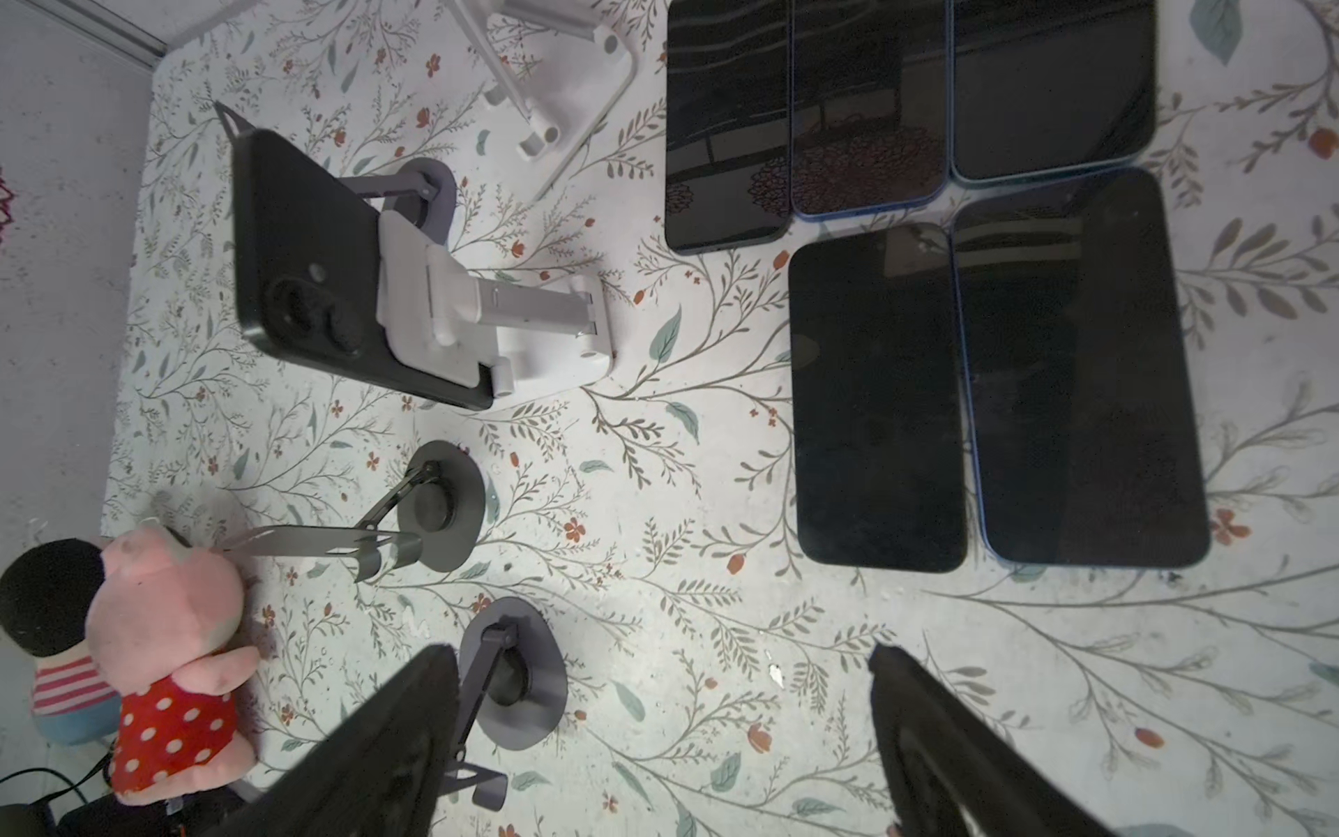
How long is the glossy black phone at pixel (1090, 480) in reality, in centimeters?
Answer:
14.6 cm
camera to the glossy black phone at pixel (1090, 480) distance pls
[centimeters]
Answer:
18.5 cm
